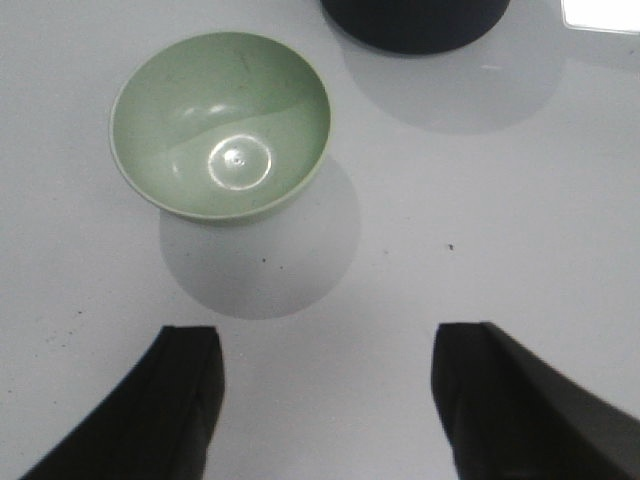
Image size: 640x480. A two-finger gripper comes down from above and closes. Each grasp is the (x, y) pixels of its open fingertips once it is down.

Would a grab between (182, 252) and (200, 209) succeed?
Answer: Yes

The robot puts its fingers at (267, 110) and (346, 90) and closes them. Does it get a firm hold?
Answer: Yes

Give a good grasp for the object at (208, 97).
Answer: [[278, 123], [353, 97]]

